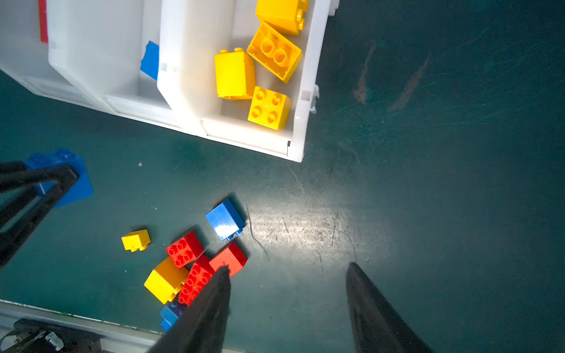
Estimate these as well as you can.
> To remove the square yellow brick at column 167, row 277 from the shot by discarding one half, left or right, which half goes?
Left.
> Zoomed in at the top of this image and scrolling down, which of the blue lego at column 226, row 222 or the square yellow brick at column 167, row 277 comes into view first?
The blue lego.
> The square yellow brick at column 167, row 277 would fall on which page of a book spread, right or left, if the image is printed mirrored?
Right.
